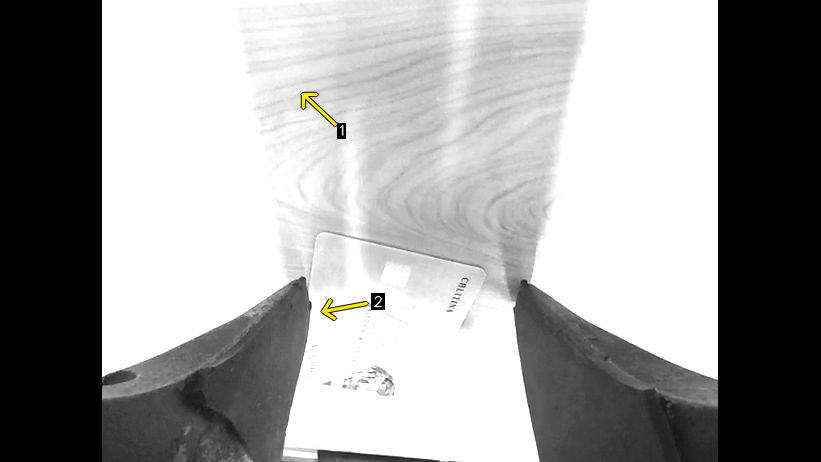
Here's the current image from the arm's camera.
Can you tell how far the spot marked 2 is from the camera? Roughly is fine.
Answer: About 6 in
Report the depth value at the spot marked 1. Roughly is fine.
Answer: About 4 in
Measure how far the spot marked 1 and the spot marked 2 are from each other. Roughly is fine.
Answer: About 3 in
